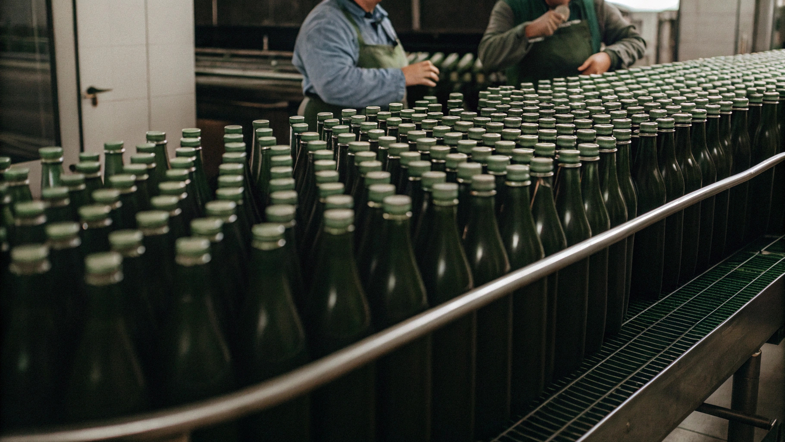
Input: Tell me how long the green glass bottle at column 526, row 296 is, end to end.
Output: about 0.29m
Input: So how far away from us is the green glass bottle at column 526, row 296 in this picture?
Output: about 1.31m
